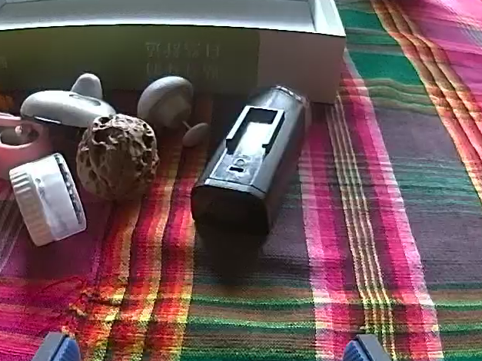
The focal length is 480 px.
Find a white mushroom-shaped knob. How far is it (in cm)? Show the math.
Pixel: (165, 104)
Opposite edges: (165, 128), (192, 85)
Size in pixels = √((192 - 165)² + (128 - 85)²) = 51 px
Actual size ≈ 2.1 cm
Distance from the camera = focal length × actual size / size in pixels = 480 × 2.1 / 51 = 19.8 cm
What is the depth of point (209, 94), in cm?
21.0
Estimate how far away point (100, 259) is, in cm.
14.9
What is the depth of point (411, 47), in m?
0.265
